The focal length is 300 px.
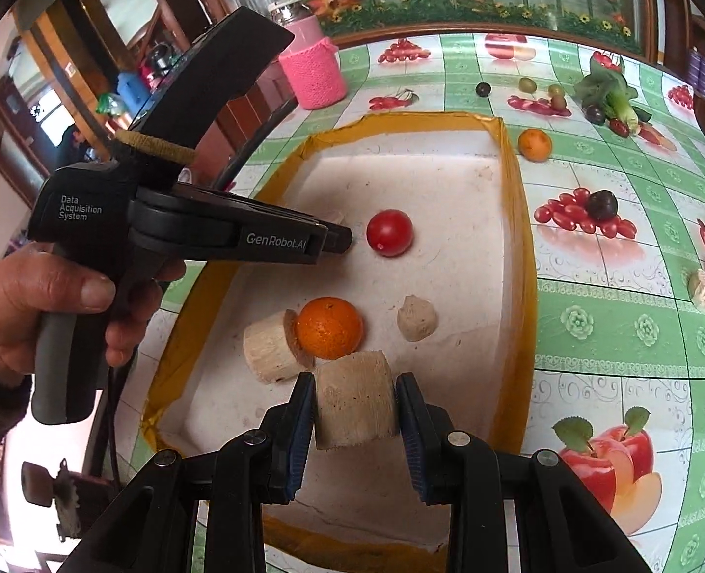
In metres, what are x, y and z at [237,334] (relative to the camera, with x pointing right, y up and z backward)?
(-0.080, -0.032, -0.197)

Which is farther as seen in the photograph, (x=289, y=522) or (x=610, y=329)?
(x=610, y=329)

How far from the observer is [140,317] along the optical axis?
115 millimetres

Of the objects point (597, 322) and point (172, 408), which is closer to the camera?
point (597, 322)

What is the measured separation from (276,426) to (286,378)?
0.082 meters

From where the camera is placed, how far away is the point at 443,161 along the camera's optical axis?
0.801 ft

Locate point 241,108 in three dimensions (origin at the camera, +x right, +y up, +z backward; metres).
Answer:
(-0.519, 0.845, -1.174)

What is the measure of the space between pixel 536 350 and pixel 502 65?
0.483 m

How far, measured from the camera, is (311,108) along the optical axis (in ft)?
1.294

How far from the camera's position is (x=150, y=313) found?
119 mm

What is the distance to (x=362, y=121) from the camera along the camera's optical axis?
0.805 ft

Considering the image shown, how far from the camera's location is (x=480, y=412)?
130 mm

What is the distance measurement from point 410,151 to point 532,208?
12.2cm

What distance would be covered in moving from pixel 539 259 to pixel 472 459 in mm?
154

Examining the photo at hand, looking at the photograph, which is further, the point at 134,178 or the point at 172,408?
the point at 172,408

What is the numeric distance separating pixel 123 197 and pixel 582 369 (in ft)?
0.713

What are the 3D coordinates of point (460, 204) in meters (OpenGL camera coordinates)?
(0.080, 0.062, -0.211)

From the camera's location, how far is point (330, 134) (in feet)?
0.871

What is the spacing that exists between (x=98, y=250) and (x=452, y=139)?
0.258m

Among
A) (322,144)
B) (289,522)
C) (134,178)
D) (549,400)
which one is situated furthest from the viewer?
(322,144)

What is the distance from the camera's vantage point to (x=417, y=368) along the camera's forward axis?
15.3 centimetres

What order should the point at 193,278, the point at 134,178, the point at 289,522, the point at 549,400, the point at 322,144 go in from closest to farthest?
the point at 134,178 < the point at 289,522 < the point at 549,400 < the point at 193,278 < the point at 322,144

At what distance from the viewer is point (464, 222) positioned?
0.200 metres
